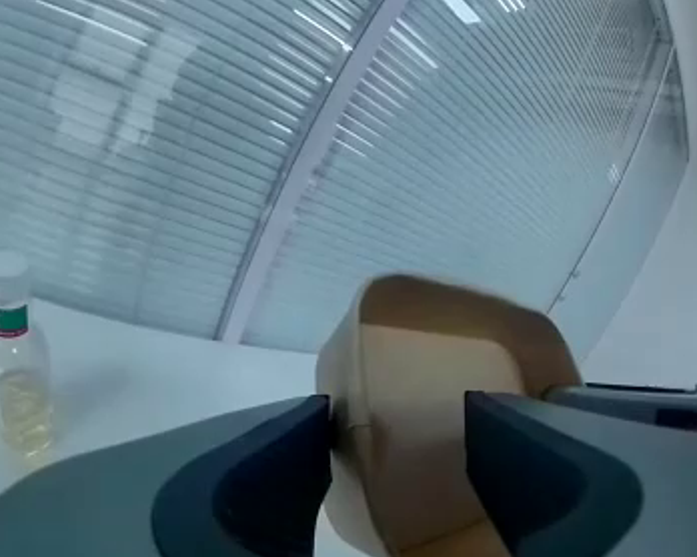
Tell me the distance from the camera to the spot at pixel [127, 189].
The depth is 37.4 centimeters.

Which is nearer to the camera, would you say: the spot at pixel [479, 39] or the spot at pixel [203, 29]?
The spot at pixel [203, 29] is closer.

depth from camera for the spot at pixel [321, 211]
50.5 centimeters or so.

